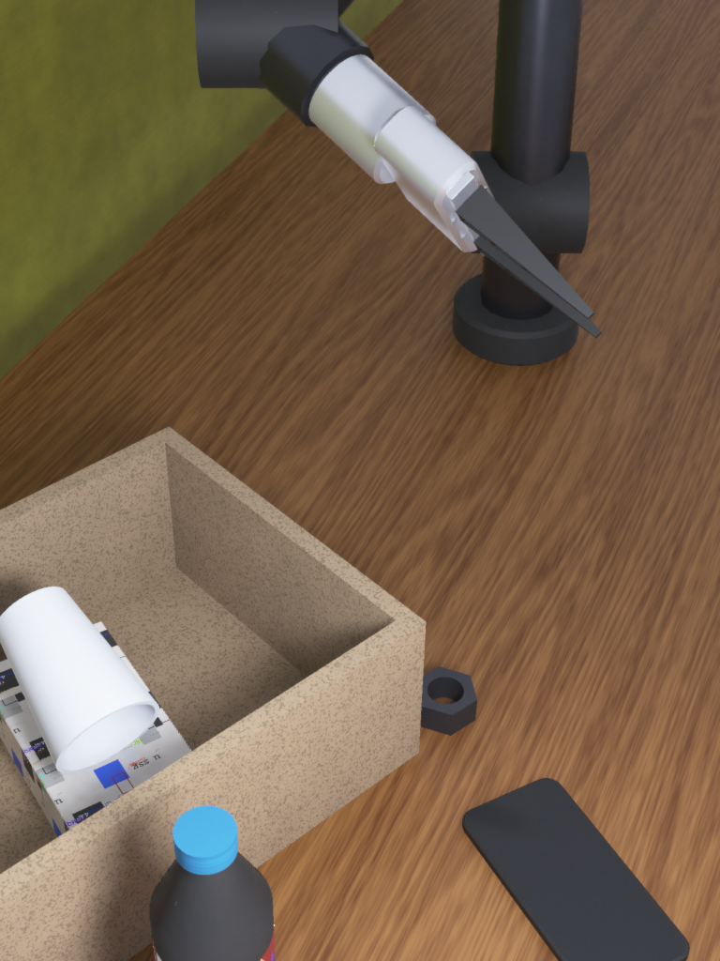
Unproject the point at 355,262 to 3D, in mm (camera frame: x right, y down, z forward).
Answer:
(-4, -211, 1472)

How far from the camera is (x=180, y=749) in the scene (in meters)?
0.94

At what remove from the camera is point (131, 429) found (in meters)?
1.26

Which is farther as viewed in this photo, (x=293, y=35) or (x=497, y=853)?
(x=293, y=35)

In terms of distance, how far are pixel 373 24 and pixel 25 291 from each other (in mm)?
885

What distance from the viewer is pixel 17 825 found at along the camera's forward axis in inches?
37.14

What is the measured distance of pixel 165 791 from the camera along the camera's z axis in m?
0.82

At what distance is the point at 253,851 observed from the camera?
91.2cm

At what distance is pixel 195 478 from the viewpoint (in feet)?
3.42

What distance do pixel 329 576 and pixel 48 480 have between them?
34.5cm

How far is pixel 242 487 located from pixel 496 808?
268 mm

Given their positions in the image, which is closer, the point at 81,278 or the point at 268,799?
the point at 268,799

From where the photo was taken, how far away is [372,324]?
4.555 ft

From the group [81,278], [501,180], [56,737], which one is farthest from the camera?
[81,278]

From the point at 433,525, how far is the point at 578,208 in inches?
11.78

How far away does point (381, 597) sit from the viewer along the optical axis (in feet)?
3.07

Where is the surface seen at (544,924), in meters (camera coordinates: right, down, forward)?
(0.108, 0.259, 0.886)

